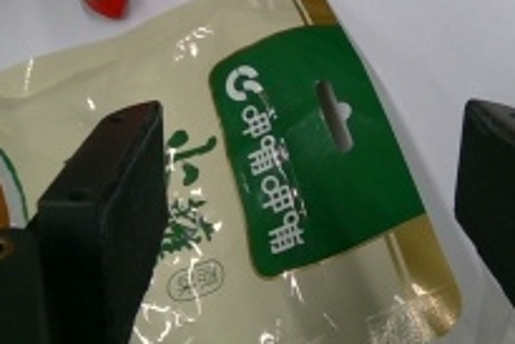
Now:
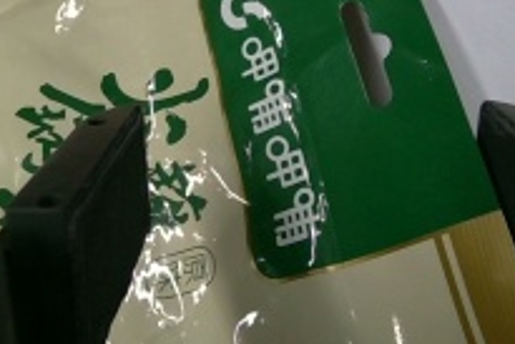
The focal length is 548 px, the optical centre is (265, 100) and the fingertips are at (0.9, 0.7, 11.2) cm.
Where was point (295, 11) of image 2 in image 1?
[282, 87]
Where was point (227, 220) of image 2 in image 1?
[232, 239]
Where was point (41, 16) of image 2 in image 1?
[82, 89]
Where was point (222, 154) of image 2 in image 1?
[227, 191]
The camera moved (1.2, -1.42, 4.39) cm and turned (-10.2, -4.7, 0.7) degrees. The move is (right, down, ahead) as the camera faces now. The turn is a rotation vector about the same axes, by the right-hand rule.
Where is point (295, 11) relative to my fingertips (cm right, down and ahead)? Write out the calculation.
In image 1: (282, 87)
Lens distortion: small
Corrected for the turn = (282, 87) rotated by (10.2, 4.7, -0.7) degrees = (327, -13)
Shift in x = 327 - 295 = 32 px
Pixels from centre = 327 - 265 = 62 px
Depth = (focal length × move right - pixels from centre × move ahead) / shift = (548 × 1.2 - 62 × 4.39) / 32 = (657.6 - 272.18) / 32 = 385.42 / 32 = 12.0 cm
Right of the camera = (x - centre x) × depth / focal length = (295 - 265) × 12.0 / 548 = 0.7 cm
Down from the camera = (y - centre y) × depth / focal length = (11 - 100) × 12.0 / 548 = -1.9 cm
From the fingertips = (right, down, depth) - fingertips = (0.7, -1.9, 12.0) - (0.9, 0.7, 11.2) = (-0.2, -2.6, 0.8) cm
If I closed now, would that point be between the fingertips? no
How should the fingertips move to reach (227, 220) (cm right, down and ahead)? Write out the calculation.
In image 1: (232, 239)
Lens distortion: small
Corrected for the turn = (232, 239) rotated by (10.2, 4.7, -0.7) degrees = (278, 139)
Shift in y = 139 - 220 = -81 px
Pixels from centre = 139 - 100 = 39 px
Depth = (focal length × move down - pixels from centre × move ahead) / shift = (548 × (-1.42) - 39 × 4.39) / (-81) = (-778.16 - 171.21) / (-81) = -949.37 / (-81) = 11.7 cm
Right of the camera = (x - centre x) × depth / focal length = (227 - 265) × 11.7 / 548 = -0.8 cm
Down from the camera = (y - centre y) × depth / focal length = (220 - 100) × 11.7 / 548 = 2.6 cm
From the fingertips = (right, down, depth) - fingertips = (-0.8, 2.6, 11.7) - (0.9, 0.7, 11.2) = (-1.7, 1.9, 0.5) cm
If I closed now, would that point be between the fingertips? no
